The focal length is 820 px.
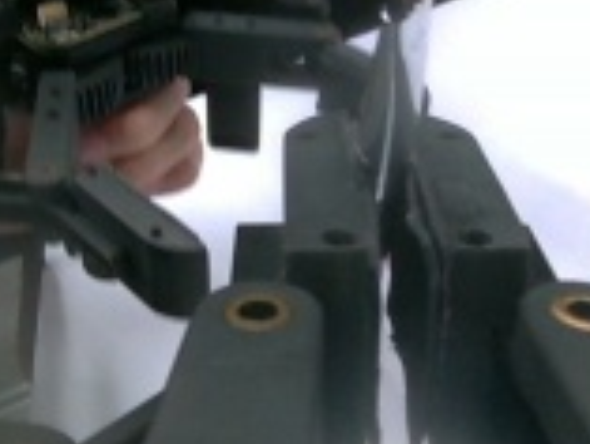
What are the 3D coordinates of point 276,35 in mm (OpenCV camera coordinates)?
(-6, -57, 245)

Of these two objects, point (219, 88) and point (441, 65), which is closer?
point (219, 88)

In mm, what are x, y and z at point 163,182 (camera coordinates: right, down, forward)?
(-47, -15, 294)

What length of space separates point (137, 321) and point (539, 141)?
19.4 centimetres

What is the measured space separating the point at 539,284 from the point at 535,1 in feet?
1.46

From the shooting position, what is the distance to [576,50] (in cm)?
42.0

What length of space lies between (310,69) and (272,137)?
204 millimetres

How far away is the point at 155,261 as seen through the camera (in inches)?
6.91

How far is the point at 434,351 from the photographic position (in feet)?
0.27

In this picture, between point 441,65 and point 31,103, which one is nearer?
point 31,103

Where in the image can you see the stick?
(407, 35)

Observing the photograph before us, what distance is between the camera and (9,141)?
222mm

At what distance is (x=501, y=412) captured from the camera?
84 mm

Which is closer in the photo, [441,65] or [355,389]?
[355,389]

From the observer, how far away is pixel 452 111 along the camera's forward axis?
0.41m

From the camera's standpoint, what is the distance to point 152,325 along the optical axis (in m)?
0.35

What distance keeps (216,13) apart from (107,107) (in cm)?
4.8

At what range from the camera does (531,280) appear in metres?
0.08
